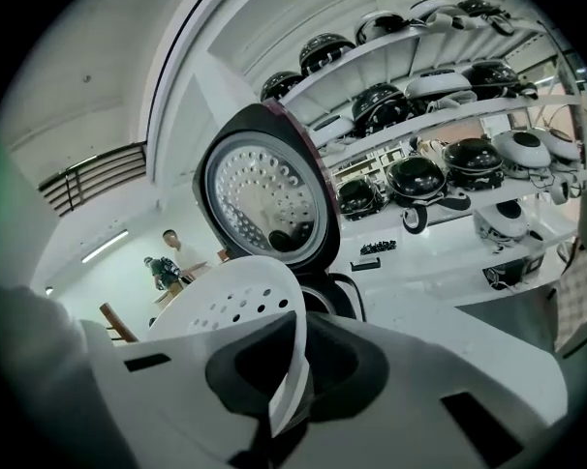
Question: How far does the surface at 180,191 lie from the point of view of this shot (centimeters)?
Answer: It's 299.2 cm away.

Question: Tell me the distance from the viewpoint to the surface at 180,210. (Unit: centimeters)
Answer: About 357.3 cm from the camera.

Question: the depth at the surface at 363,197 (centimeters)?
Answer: Somewhere near 87.7 cm.

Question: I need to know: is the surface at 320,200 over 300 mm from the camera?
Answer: No

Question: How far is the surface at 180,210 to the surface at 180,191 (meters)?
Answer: ~0.822 m

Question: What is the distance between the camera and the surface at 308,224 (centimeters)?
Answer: 21.5 cm from the camera.

